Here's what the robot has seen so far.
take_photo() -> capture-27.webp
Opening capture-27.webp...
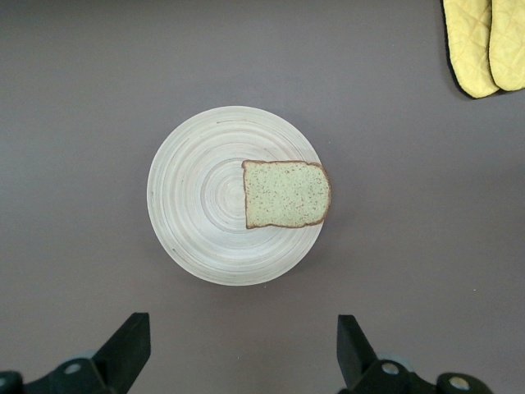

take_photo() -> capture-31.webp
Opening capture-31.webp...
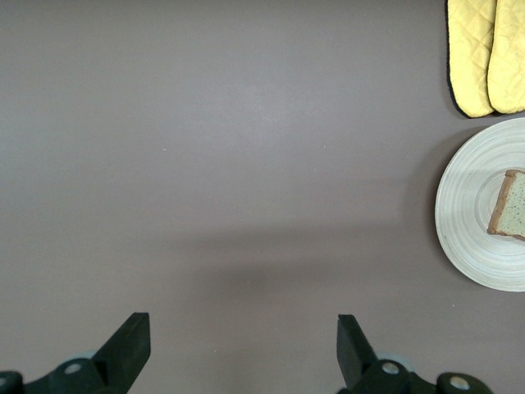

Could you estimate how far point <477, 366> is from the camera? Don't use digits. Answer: Sixty centimetres
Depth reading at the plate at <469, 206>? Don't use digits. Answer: Fifty-five centimetres
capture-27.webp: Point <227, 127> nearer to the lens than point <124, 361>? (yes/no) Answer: No
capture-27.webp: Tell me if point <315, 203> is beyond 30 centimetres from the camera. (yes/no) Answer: Yes
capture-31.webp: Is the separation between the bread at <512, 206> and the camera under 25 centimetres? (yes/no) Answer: No
